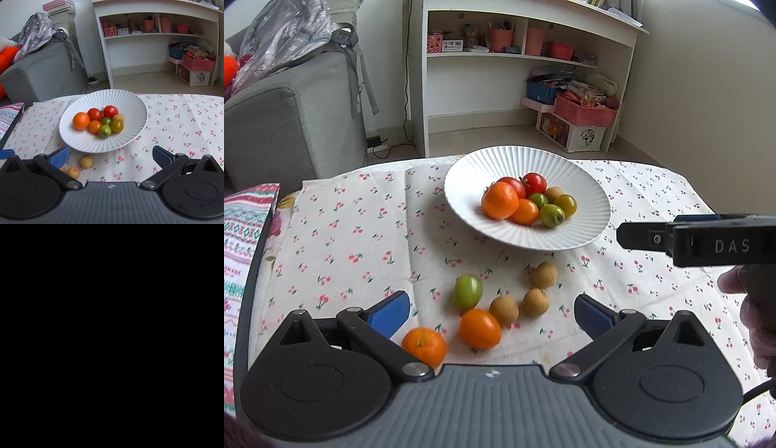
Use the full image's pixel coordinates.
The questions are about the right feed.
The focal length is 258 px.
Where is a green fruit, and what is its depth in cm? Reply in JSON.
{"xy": [467, 292], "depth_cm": 22.8}
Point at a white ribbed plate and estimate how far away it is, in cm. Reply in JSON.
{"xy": [465, 180], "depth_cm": 32.6}
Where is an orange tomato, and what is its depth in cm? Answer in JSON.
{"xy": [480, 328], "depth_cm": 20.1}
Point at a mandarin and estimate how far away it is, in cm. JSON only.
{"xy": [424, 346], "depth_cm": 18.3}
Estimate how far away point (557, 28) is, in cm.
101.7
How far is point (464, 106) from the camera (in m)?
1.237
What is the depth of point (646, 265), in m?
0.293
